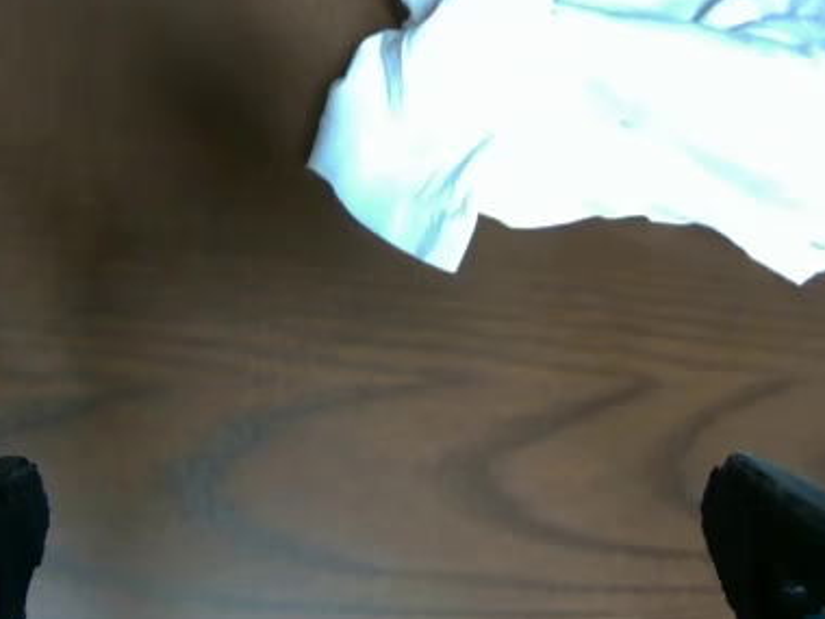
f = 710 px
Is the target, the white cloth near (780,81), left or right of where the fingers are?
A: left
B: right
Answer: B
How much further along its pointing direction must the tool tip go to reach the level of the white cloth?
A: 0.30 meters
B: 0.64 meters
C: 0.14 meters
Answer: A
